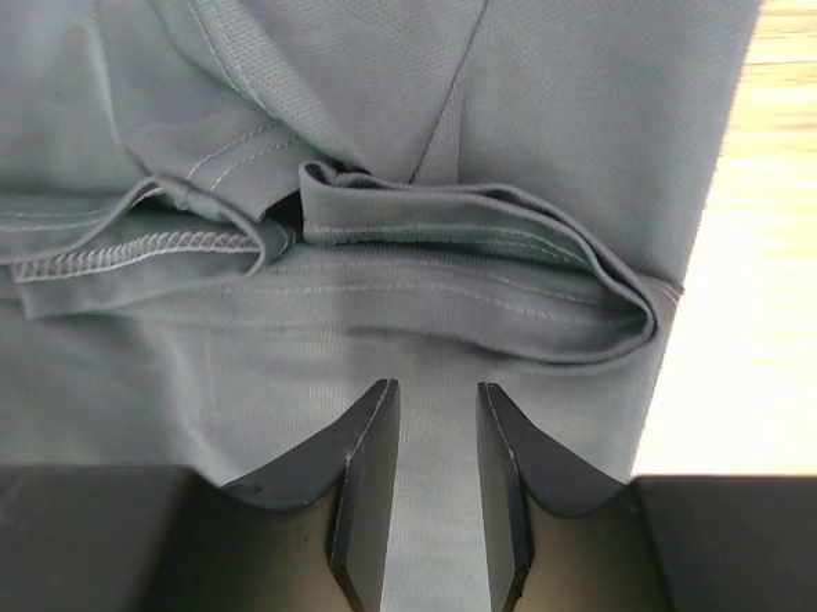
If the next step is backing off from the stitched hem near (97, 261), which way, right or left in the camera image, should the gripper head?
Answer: Right
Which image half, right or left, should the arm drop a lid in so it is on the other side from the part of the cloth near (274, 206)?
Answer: Right
